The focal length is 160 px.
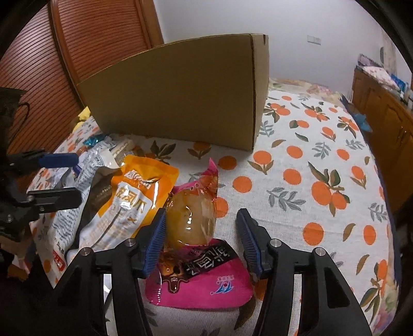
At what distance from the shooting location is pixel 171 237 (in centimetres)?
9.3

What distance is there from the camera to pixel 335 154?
5.77 inches

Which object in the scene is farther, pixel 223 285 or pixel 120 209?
pixel 120 209

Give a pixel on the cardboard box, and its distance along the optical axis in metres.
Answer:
(180, 93), 0.148 metres

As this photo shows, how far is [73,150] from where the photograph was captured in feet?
0.897

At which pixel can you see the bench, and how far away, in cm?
[322,194], 12.0 cm

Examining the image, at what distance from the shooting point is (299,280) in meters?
0.080

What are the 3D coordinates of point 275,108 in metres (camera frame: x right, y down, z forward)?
(0.122, -0.105, 0.230)

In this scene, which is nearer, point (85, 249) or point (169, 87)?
point (85, 249)

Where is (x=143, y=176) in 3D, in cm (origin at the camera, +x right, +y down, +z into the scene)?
(-5.3, 0.5, 13.6)

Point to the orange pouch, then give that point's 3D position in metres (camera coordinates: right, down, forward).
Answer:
[134,204], at (-0.055, 0.027, 0.119)

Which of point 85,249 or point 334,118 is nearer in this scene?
point 85,249

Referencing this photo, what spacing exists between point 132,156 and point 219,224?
0.365 feet

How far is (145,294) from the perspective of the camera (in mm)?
91

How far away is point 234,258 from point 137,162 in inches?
4.81

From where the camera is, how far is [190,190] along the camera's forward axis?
114 millimetres

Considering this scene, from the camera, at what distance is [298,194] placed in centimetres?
12.7

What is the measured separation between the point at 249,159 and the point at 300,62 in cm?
202.7

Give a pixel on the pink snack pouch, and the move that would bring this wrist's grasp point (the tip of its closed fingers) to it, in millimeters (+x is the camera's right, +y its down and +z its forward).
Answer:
(199, 258), offset (-3, 23, -33)

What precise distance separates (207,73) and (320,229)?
0.166 metres

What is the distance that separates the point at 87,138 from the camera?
0.294 meters
